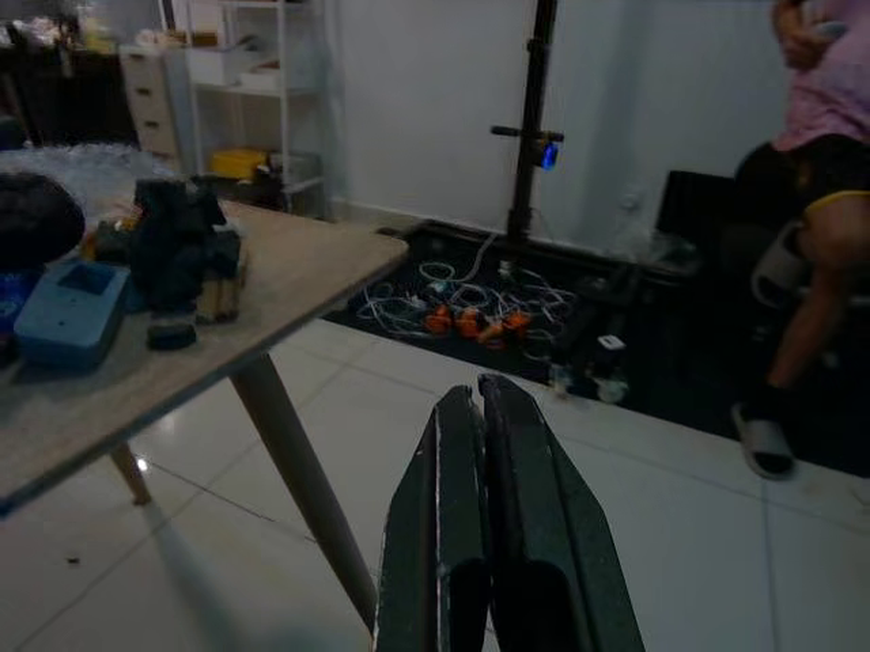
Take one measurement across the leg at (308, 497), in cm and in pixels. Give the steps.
Physical size ≈ 4.0 cm
Edge pixels: (297, 503), (329, 487)
Size in the image = √((329 − 297)² + (503 − 487)²) = 36 px
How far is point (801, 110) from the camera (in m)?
1.204
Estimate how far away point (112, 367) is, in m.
0.366
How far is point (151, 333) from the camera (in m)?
0.385
